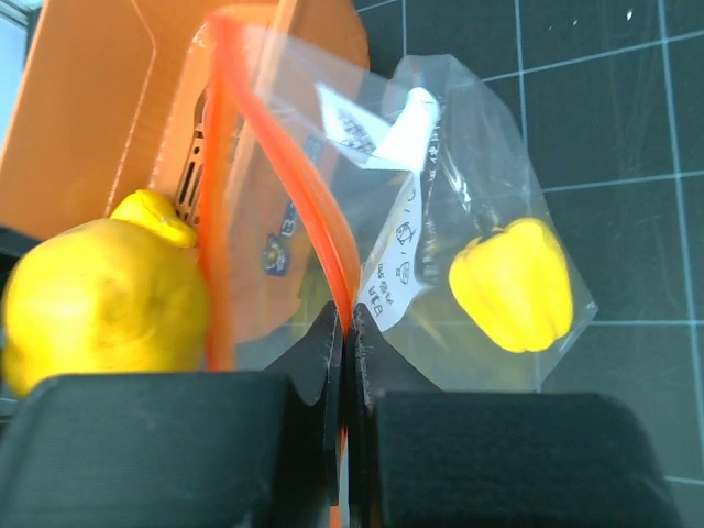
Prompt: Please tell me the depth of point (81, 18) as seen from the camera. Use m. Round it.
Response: I'd say 0.40m.

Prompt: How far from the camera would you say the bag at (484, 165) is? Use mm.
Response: Roughly 375mm from the viewpoint.

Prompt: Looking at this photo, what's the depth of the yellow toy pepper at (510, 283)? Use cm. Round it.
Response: Approximately 30cm.

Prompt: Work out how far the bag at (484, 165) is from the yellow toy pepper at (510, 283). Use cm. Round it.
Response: Looks like 12cm.

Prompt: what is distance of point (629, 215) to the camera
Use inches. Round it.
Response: Estimated at 13in.

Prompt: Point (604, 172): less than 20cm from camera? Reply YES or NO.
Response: NO

